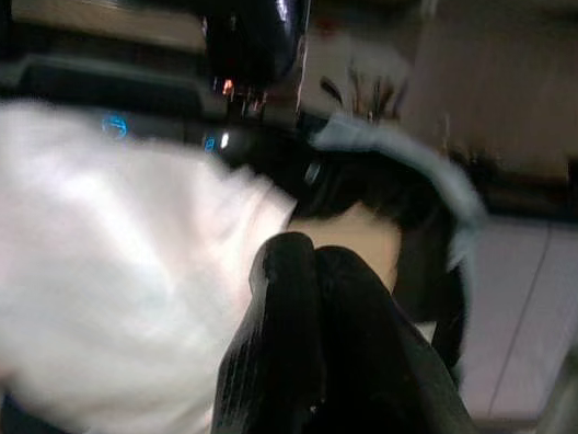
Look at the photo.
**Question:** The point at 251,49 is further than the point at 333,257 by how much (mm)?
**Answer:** 482 millimetres.

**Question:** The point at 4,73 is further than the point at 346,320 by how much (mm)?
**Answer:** 463 millimetres.

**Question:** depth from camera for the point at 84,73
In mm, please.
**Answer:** Roughly 558 millimetres from the viewpoint.

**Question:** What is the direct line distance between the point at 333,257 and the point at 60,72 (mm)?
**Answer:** I'd say 581 millimetres.

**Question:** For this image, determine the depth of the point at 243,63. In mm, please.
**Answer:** Its depth is about 580 millimetres.

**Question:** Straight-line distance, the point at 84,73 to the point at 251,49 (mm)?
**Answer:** roughly 216 millimetres

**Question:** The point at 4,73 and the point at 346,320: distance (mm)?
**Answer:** The distance is about 616 millimetres.

